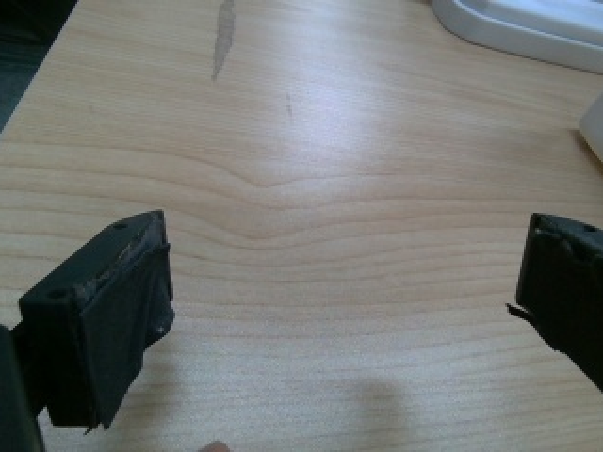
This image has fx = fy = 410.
<question>Q: distance between the spot at [377, 226] and the spot at [181, 121]? Use inches. A rough figure will do. Format: JSON</question>
<answer>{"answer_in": 4}</answer>
<question>What's the distance between the spot at [251, 264] and the spot at [404, 336]? Use inches. A rough figure will do. Format: JSON</question>
<answer>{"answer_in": 2}</answer>
<question>Need to know if the spot at [249, 355] is further from the camera than the spot at [426, 225]. Format: JSON</question>
<answer>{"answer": false}</answer>
<question>Out of the spot at [181, 121] and the spot at [251, 264], which is closer in? Format: JSON</question>
<answer>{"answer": "spot at [251, 264]"}</answer>
<question>Distance of the spot at [157, 136] from the lens? Use inches. A rough figure will do. Format: JSON</question>
<answer>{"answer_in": 7}</answer>
<question>From where this photo was taken, how far away is the spot at [404, 336]? Use inches. A rough figure will do. Format: JSON</question>
<answer>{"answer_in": 5}</answer>
